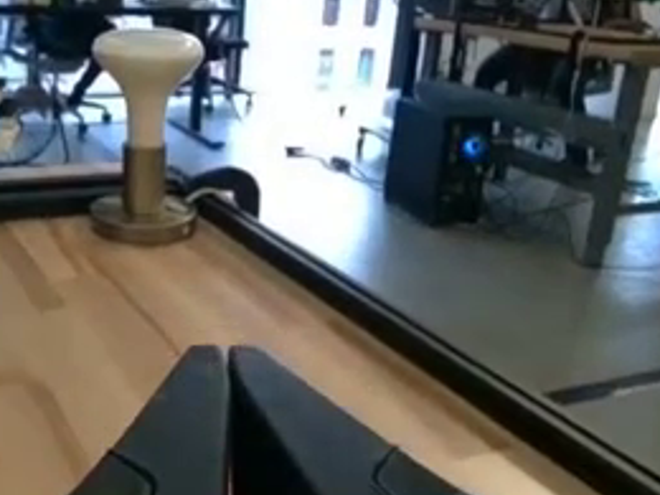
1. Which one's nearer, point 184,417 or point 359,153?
point 184,417
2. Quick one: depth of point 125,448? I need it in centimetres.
7.4 centimeters
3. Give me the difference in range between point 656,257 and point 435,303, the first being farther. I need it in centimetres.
70.2 centimeters
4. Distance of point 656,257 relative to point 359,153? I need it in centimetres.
162.9 centimeters
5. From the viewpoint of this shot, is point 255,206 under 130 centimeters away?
yes
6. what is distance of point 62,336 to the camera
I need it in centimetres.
52.4 centimeters
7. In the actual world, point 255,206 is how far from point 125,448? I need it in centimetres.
76.9 centimeters
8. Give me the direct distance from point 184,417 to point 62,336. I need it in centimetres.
47.4 centimeters
